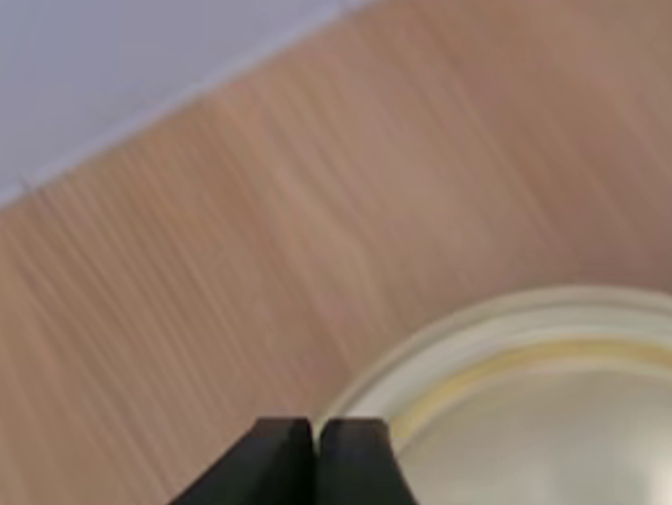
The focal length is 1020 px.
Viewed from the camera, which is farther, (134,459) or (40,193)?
(40,193)

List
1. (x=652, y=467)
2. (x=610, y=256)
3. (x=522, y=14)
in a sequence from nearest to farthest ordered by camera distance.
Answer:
(x=652, y=467) < (x=610, y=256) < (x=522, y=14)

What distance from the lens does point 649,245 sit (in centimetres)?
34.3

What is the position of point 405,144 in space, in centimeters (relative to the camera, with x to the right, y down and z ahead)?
(2.6, -4.0, 37.3)

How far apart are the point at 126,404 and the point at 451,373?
143mm

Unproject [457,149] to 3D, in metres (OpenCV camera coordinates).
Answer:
(0.045, -0.038, 0.369)

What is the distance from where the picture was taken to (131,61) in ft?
1.182

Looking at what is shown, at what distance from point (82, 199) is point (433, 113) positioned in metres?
0.137

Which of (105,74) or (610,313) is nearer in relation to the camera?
(610,313)

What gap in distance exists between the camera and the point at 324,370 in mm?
354

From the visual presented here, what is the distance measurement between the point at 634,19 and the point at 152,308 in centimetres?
20.7

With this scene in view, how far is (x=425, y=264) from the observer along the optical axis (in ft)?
1.175

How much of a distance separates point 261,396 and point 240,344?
20 millimetres

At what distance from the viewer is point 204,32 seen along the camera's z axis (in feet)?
1.202

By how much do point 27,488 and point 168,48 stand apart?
0.161m

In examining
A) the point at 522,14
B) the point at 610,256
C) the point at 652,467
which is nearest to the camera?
the point at 652,467

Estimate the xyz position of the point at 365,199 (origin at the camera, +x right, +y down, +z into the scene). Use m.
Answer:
(0.011, -0.020, 0.370)

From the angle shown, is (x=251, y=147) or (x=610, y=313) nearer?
(x=610, y=313)

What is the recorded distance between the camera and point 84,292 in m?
0.382

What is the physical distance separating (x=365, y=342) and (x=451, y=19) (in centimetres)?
12.9

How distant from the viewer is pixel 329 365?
35.5 centimetres

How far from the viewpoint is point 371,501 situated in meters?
0.098

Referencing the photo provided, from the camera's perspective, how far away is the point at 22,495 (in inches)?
14.30
